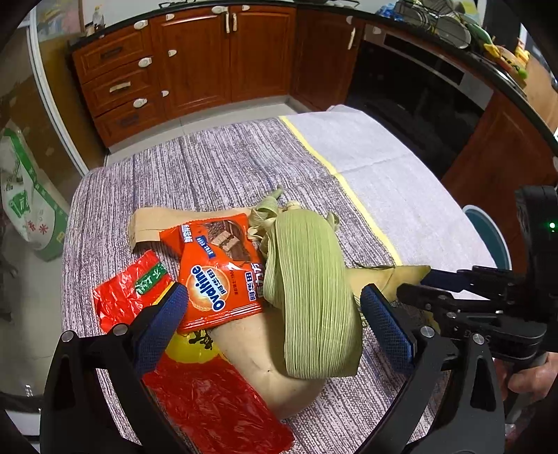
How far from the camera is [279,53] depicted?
0.981 m

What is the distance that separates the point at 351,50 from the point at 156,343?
1.127 m

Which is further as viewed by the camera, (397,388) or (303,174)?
(303,174)

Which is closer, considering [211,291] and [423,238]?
[211,291]

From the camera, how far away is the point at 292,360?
0.101 m

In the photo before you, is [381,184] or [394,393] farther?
[381,184]

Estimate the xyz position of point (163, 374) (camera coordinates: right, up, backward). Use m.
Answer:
(-0.078, -0.104, -0.110)

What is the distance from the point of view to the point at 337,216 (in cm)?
22.8

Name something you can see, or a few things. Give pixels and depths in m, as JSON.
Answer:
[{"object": "green corn husk", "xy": [310, 290], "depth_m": 0.114}]

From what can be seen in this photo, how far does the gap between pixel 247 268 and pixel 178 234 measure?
0.208 ft

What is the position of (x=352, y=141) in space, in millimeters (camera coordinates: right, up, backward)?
(128, 138, -313)

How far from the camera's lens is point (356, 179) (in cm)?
26.3

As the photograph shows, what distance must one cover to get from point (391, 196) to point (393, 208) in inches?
0.78

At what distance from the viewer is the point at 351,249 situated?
0.208 m

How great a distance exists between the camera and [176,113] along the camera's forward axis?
103.4cm

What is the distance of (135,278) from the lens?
0.156 m

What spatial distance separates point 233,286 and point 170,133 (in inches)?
49.58

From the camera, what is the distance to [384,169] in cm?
28.2
